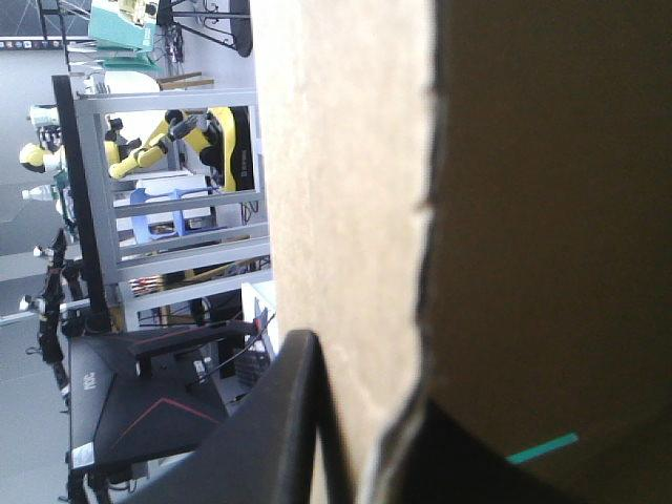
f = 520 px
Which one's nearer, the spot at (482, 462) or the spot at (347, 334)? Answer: the spot at (482, 462)
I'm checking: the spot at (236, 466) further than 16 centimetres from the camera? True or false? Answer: false
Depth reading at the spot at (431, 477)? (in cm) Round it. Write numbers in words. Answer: six centimetres
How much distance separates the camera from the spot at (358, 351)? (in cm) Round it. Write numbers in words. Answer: nine centimetres
